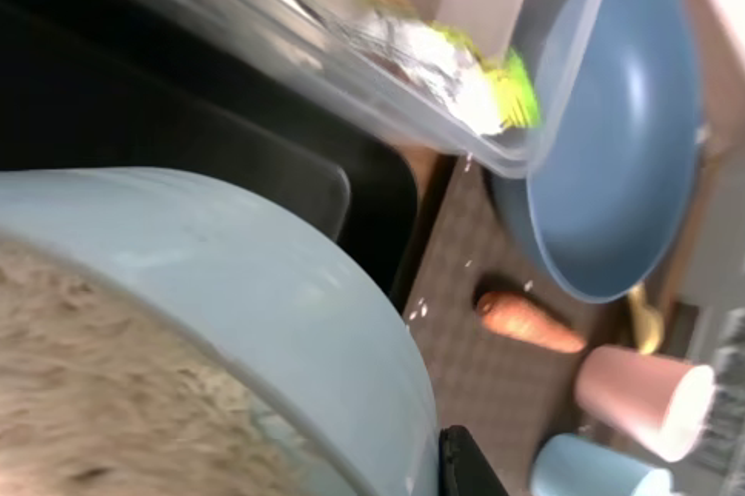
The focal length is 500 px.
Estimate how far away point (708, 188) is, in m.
0.53
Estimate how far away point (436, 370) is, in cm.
31.0
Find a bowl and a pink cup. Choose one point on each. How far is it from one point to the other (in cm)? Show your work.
Bowl: pixel (243, 279), depth ≈ 7.1 cm
Pink cup: pixel (647, 393), depth ≈ 36.6 cm
Offset in the image plane ≈ 20.7 cm
Depth offset = 36.6 - 7.1 = 29.5 cm
Straight-line distance = √(offset in the image plane² + depth offset²) = √(20.7² + 29.5²) = 36.0 cm
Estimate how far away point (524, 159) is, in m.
0.17
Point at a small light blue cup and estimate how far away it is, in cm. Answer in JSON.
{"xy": [605, 493], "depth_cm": 35.1}
